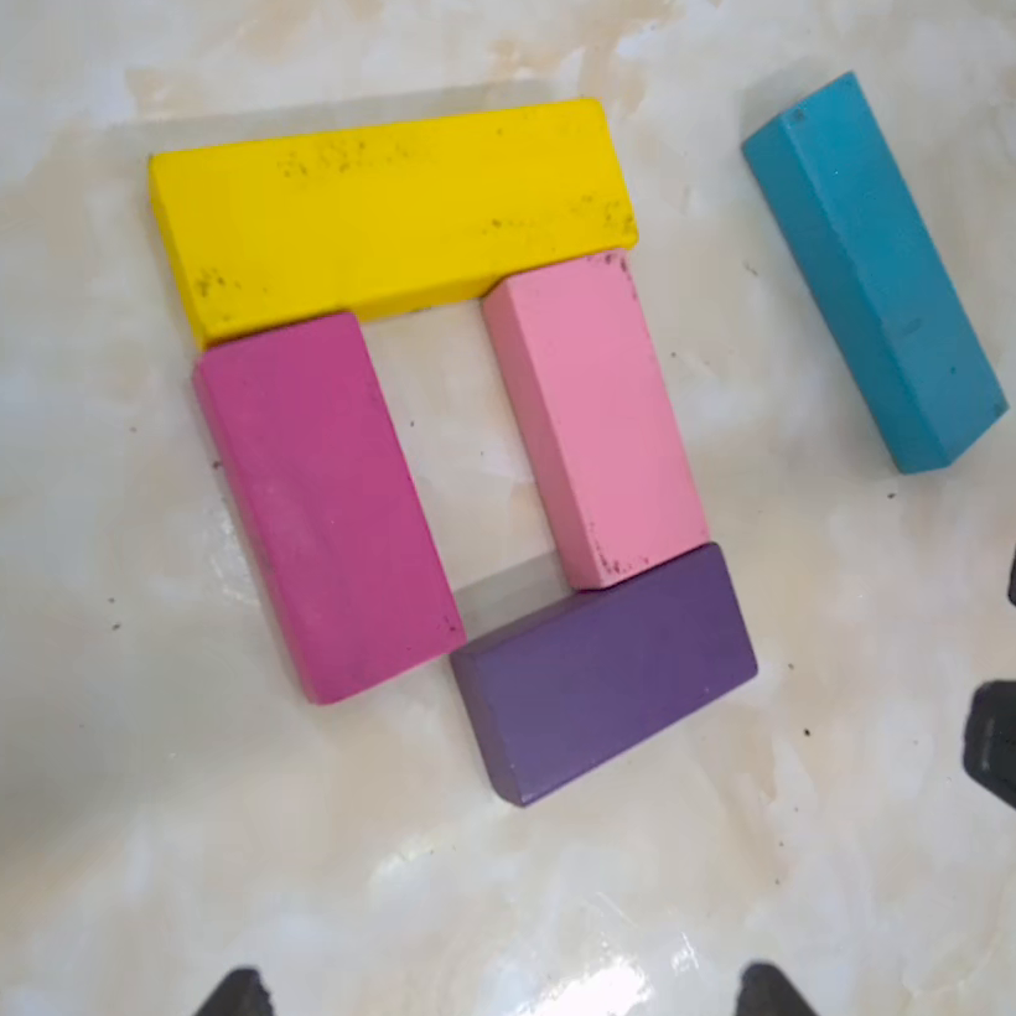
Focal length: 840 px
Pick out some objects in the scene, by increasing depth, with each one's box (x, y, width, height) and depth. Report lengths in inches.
1. pink block: [195, 312, 270, 392]; 5.6 in
2. yellow block: [150, 100, 487, 248]; 5.9 in
3. purple block: [451, 544, 306, 261]; 6.2 in
4. pink block: [483, 252, 227, 338]; 6.5 in
5. blue block: [743, 74, 264, 399]; 7.8 in

